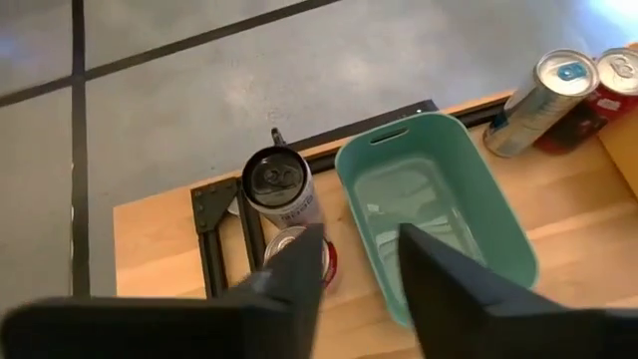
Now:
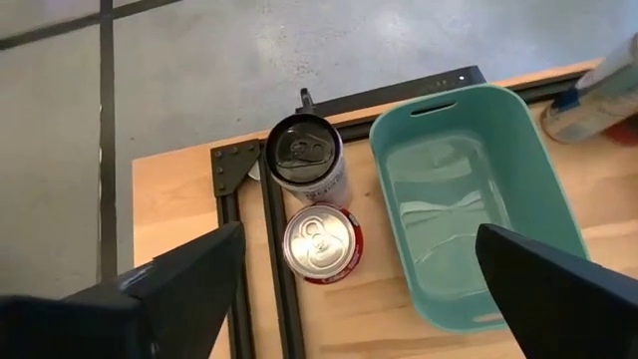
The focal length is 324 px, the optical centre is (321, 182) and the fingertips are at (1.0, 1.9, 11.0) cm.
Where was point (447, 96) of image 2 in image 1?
[398, 124]
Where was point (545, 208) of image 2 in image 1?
[494, 214]
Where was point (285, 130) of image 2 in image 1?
[259, 161]
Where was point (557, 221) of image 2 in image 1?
[504, 224]
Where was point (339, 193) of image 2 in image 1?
[312, 216]
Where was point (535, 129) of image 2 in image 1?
[476, 146]
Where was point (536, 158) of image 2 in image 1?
[480, 171]
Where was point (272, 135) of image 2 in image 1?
[247, 166]
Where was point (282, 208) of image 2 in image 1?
[262, 238]
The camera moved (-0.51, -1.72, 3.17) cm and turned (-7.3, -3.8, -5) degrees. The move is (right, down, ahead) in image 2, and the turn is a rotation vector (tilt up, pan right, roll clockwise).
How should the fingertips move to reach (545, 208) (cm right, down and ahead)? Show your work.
Same point in image 1: (494, 214)
Lens distortion: small, but there's too little parallax to triangulate reliably
Estimated depth ≈ 29.1 cm
Right of the camera ≈ 20.4 cm
Down from the camera ≈ 2.4 cm
From the fingertips = (right, down, depth) − fingertips = (20.4, 2.4, 29.1) − (1.0, 1.9, 11.0) = (19.4, 0.5, 18.1) cm
Would closing now pinch that exact spot? no
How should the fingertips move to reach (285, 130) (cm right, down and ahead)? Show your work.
Same point in image 1: (259, 161)
Lens distortion: small
Without the rotation = (259, 161) rotated by (7.3, 3.8, 5) degrees = (284, 115)
Shift in y = 115 − 130 = -15 px
Pixels from centre = 115 − 182 = -67 px
Depth = (focal length × move down − pixels from centre × move ahead) ÷ shift = (324 × (-1.72) − (-67) × 3.17) ÷ (-15) = (-557.28 − (-212.39)) ÷ (-15) = -344.89 ÷ (-15) = 23.0 cm
Right of the camera = (x − centre x) × depth ÷ focal length = (285 − 321) × 23.0 ÷ 324 = -2.6 cm
Down from the camera = (y − centre y) × depth ÷ focal length = (130 − 182) × 23.0 ÷ 324 = -3.7 cm
From the fingertips = (right, down, depth) − fingertips = (-2.6, -3.7, 23.0) − (1.0, 1.9, 11.0) = (-3.6, -5.6, 12.0) cm
Would closing now pinch that exact spot? no
